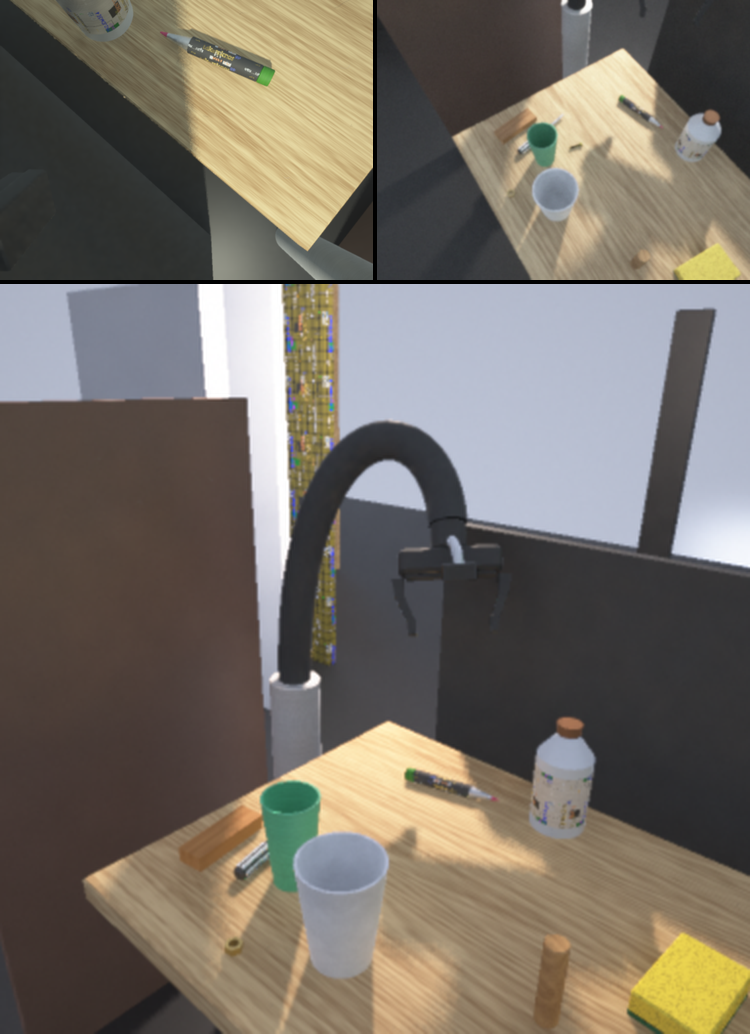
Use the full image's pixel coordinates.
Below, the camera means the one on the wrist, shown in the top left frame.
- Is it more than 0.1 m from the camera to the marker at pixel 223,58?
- yes
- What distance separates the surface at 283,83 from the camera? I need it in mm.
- Its depth is about 264 mm.
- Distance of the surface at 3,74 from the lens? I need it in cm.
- Roughly 63.9 cm.
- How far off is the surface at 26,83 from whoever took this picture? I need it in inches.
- Close to 29.5 in.
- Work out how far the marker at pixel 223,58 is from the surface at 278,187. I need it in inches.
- ~5.7 in
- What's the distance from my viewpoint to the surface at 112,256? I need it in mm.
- 280 mm from the camera.
